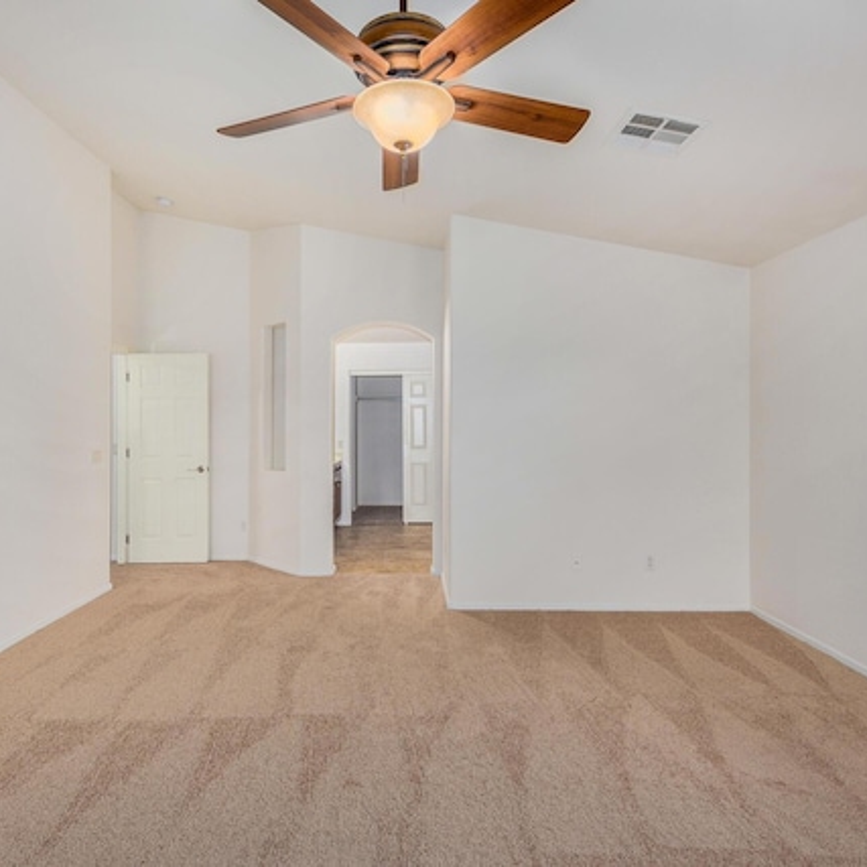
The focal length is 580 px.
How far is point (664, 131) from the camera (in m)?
2.701
